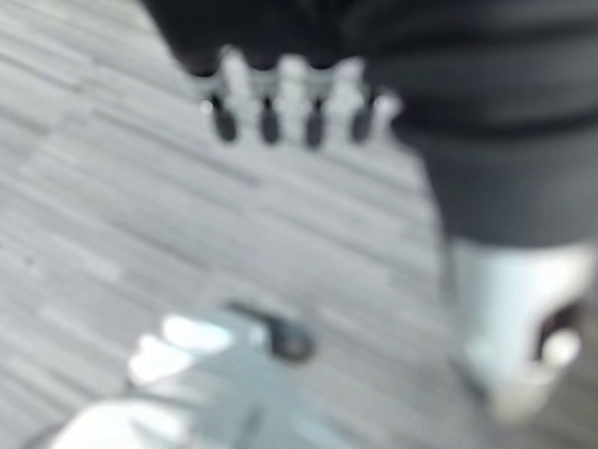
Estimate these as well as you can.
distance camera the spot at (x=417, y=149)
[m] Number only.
0.128
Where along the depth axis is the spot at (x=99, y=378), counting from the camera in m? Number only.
0.464
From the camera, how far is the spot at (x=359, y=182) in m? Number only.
0.561
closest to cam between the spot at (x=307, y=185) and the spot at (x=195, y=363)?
spot at (x=195, y=363)
